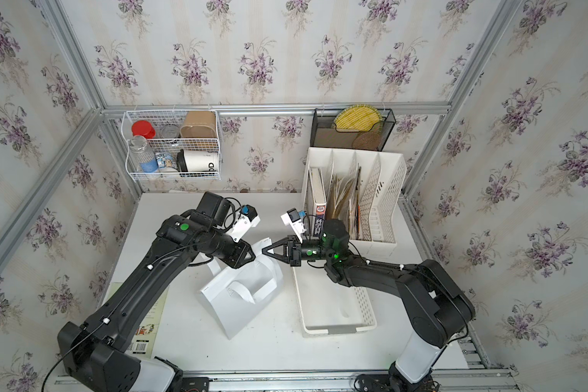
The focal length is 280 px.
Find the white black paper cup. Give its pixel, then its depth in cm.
(196, 160), 94.1 cm
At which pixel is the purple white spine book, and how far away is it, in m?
(317, 184), 0.908 m
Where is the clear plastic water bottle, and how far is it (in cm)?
(144, 158), 92.7 cm
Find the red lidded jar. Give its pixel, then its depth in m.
(139, 128), 0.928 m
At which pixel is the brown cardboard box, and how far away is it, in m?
(199, 124), 0.889 m
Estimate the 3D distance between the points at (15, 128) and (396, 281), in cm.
89.4
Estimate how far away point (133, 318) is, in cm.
49.6
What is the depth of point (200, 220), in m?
0.570
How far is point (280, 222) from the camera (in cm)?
74.2
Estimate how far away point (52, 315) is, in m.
0.765
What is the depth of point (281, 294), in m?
0.930
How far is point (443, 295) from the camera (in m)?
0.514
